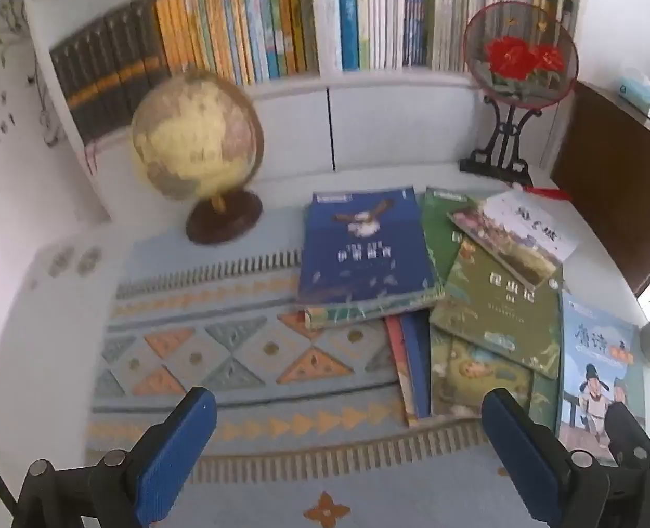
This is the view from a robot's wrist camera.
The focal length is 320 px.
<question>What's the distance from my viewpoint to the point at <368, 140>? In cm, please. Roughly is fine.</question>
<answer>56 cm</answer>
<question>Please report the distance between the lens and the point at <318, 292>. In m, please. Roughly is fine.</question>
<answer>0.41 m</answer>
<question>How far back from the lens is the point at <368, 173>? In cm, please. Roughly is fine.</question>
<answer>61 cm</answer>
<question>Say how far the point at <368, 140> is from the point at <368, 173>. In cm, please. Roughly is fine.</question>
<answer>7 cm</answer>
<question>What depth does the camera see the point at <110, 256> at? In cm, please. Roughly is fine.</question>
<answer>59 cm</answer>
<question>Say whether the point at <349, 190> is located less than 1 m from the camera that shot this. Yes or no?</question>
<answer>yes</answer>
